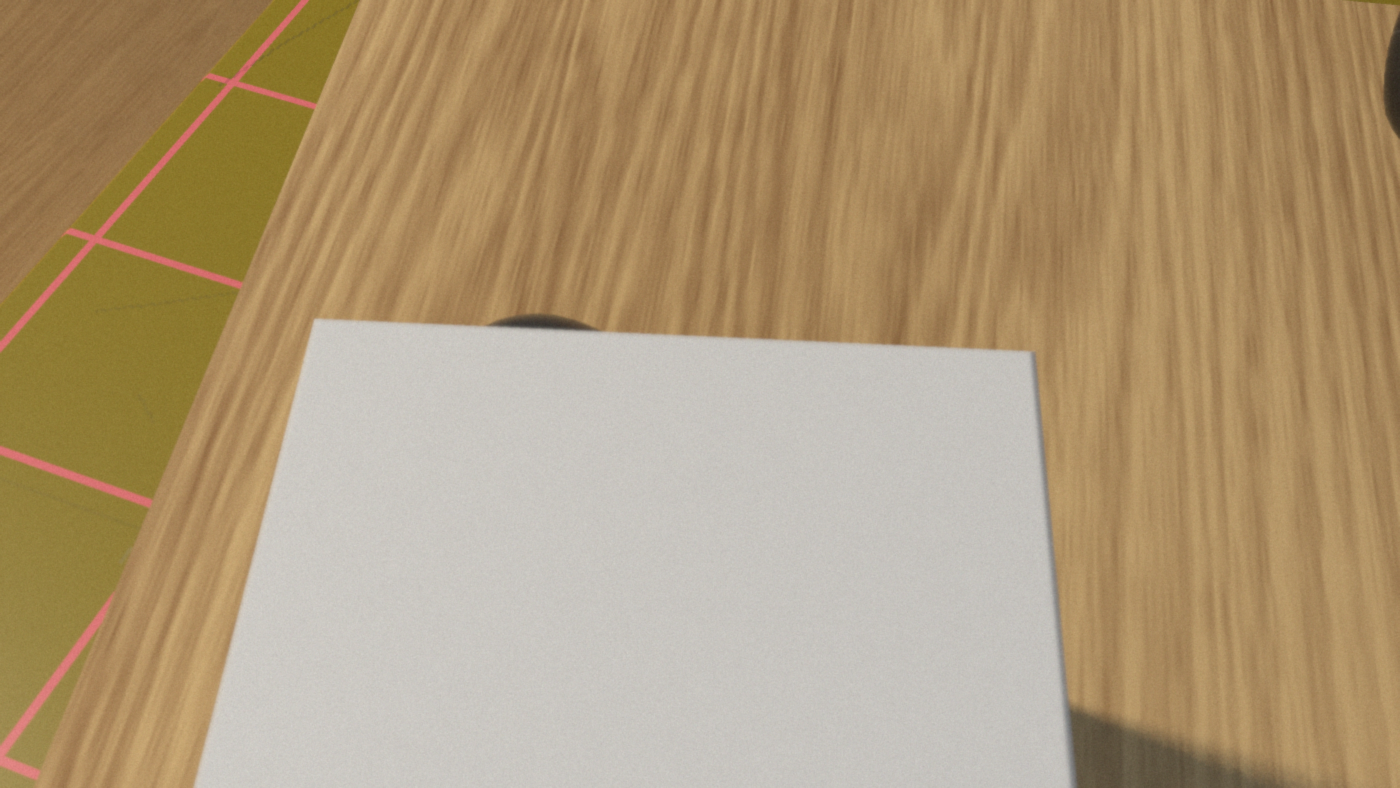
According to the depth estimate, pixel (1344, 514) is 308 mm from the camera.
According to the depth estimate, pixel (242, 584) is 296 mm from the camera.
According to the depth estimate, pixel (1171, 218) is 354 mm from the camera.
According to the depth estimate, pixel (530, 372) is 224 mm from the camera.
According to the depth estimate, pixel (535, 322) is 283 mm from the camera.
